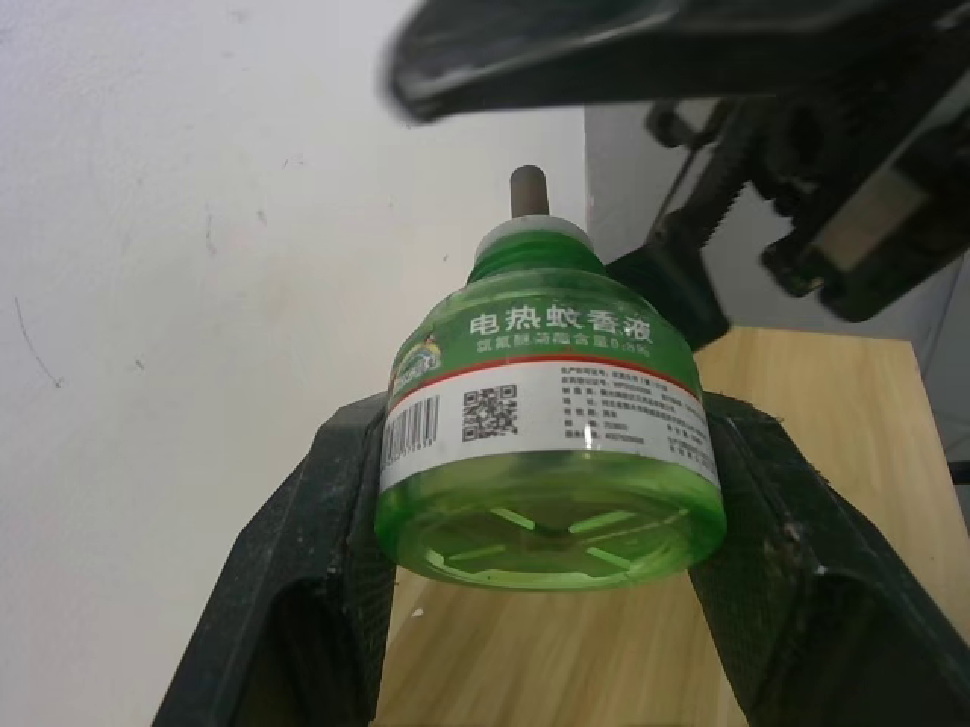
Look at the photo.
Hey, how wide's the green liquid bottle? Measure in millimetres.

39

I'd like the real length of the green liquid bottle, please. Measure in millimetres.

56

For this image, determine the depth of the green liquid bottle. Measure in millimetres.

61

